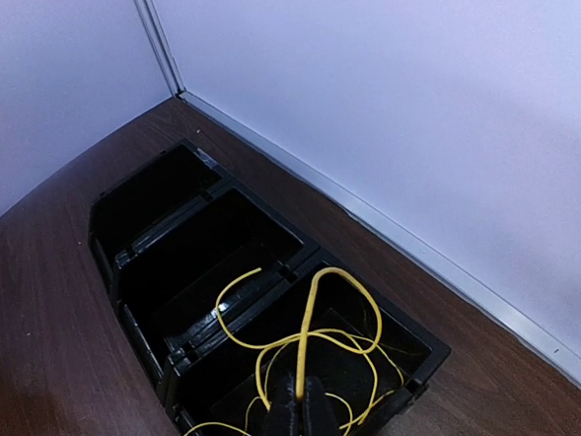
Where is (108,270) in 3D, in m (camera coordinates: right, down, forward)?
(-0.194, 0.057, 0.320)

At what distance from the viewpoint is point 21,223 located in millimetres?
491

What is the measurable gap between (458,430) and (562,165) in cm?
21.1

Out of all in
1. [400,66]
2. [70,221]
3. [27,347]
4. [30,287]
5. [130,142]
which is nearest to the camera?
[400,66]

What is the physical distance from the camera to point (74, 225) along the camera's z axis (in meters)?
0.450

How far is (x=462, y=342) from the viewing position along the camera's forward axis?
0.829 ft

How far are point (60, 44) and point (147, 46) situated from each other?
7.74 inches

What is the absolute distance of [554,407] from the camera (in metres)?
0.190

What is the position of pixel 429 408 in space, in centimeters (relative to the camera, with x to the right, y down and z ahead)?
(11.1, 15.4, 22.3)

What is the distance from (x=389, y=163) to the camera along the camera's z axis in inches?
12.44

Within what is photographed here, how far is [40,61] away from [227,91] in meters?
0.407

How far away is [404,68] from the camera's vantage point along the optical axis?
230mm

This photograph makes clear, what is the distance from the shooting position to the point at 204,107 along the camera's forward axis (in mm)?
621

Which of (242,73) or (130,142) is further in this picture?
(130,142)

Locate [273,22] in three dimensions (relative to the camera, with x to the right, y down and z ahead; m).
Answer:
(-0.019, -0.211, 0.318)

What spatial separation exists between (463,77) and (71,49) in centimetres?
69.5

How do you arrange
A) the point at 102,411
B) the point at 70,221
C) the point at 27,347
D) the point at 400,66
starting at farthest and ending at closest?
the point at 70,221 → the point at 27,347 → the point at 102,411 → the point at 400,66

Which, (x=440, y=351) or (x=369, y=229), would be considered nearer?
(x=440, y=351)

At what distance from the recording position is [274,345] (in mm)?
256

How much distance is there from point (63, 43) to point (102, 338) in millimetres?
573

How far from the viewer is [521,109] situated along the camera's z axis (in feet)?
0.552

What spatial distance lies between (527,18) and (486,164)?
11.5 centimetres

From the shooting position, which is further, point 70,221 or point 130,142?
point 130,142
